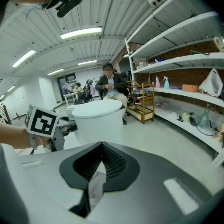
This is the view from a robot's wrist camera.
Query: Is point column 125, row 134 further away from the camera than point column 58, row 85?
Result: no
Query: How far does point column 51, row 78 sit from point column 125, row 134? Answer in m. Tell me briefly.
Result: Estimated: 6.16 m.
Query: Report the depth value at point column 100, row 55. Answer in m. Tell me briefly.
Result: Point column 100, row 55 sits about 3.30 m away.
Query: Checking: how far is point column 82, row 101 from my camera right now? Answer in m. Tell me briefly.
Result: About 2.73 m.
Query: How far back from the lens is point column 51, row 78? Answer in m. Tell me briefly.
Result: About 3.49 m from the camera.
